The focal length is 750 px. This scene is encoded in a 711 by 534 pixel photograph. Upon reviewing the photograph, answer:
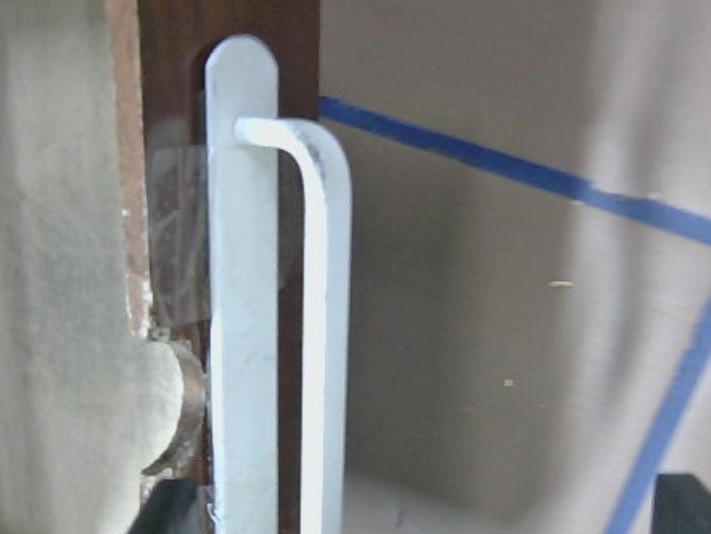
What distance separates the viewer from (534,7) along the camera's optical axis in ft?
1.007

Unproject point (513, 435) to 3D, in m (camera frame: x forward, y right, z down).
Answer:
(0.344, 0.073, 0.078)

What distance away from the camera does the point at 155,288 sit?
18.6cm

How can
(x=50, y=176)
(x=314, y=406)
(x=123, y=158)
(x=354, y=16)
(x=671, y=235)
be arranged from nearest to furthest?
(x=123, y=158) < (x=314, y=406) < (x=671, y=235) < (x=50, y=176) < (x=354, y=16)

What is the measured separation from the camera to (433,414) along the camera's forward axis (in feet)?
1.205

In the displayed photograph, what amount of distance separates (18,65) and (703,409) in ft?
1.044

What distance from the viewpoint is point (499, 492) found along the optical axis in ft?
1.157

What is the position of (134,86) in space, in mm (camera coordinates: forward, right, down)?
(173, -50, -41)

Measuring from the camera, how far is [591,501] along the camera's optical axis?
32.7 cm

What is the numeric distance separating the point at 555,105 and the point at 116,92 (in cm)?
19.1

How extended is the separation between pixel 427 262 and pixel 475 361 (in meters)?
0.051

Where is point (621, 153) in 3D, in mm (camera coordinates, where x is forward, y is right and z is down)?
(296, 104, -44)

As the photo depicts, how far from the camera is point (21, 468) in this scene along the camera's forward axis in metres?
0.382

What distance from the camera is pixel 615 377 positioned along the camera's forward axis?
31.1cm

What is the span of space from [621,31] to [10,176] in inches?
10.58

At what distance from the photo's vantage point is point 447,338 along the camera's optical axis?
0.355 metres

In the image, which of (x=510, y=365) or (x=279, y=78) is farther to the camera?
(x=510, y=365)

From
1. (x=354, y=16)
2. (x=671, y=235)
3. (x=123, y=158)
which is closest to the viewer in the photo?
(x=123, y=158)

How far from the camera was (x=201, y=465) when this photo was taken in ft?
0.681

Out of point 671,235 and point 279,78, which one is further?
point 671,235

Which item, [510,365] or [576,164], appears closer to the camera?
[576,164]

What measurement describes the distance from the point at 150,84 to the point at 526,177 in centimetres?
18.9

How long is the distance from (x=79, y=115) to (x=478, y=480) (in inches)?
9.54
